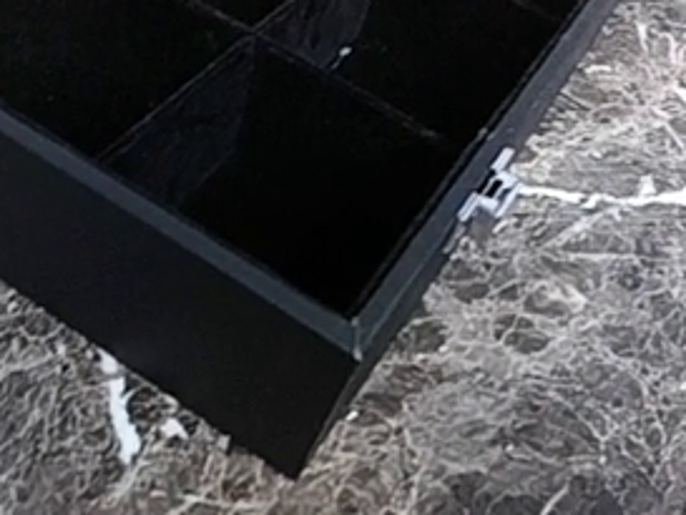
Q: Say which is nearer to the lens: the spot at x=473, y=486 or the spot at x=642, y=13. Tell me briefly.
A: Should be the spot at x=473, y=486.
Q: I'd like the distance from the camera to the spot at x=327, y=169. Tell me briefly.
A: About 26.9 centimeters from the camera.
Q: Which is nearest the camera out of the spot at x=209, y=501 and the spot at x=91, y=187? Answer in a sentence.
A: The spot at x=91, y=187 sits closer.
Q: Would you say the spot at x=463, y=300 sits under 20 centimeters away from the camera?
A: no
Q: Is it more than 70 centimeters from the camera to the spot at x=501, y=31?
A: no
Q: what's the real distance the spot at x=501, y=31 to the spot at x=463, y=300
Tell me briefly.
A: roughly 10.0 centimeters
